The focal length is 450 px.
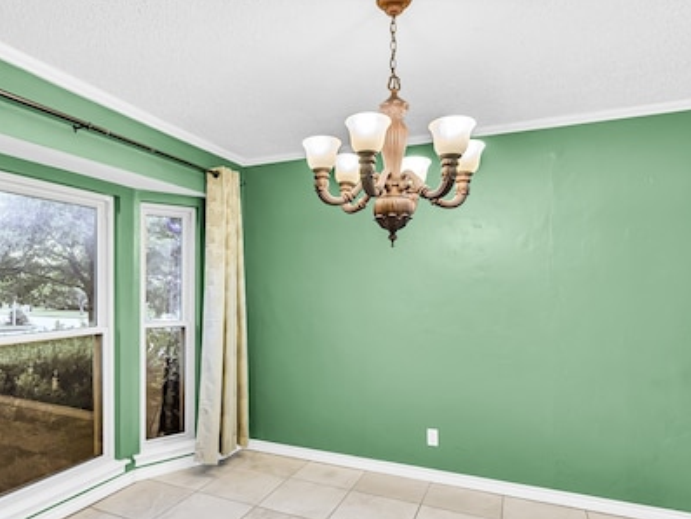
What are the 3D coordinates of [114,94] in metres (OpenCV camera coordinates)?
(-1.35, -0.94, 2.58)

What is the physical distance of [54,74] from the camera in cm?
226

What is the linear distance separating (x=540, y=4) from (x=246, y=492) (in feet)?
10.2

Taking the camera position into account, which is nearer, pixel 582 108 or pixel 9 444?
pixel 9 444

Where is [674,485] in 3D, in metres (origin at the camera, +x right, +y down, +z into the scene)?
(1.94, 1.36, 2.81)

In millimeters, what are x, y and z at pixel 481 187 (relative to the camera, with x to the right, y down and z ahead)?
(901, -473, 3242)

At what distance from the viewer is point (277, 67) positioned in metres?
2.32

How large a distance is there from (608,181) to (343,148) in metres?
1.78

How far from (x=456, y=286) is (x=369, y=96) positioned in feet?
4.63

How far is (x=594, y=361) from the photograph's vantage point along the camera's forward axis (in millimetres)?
2987

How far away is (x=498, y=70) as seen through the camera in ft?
8.04

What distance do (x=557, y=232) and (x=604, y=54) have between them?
1.11 metres

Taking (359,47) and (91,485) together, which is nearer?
(359,47)

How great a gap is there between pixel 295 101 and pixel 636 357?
2580 mm

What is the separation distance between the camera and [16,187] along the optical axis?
8.19 feet

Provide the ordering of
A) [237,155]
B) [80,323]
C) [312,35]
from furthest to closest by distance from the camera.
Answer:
[237,155] → [80,323] → [312,35]

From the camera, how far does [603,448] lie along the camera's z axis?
9.61 feet

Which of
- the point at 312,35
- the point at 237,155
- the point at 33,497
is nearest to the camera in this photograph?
the point at 312,35

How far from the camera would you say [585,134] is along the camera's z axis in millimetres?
3089

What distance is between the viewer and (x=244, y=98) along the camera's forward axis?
8.79ft

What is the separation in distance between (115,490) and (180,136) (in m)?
2.50

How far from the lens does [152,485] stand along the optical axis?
9.81 ft

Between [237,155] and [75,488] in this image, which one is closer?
[75,488]
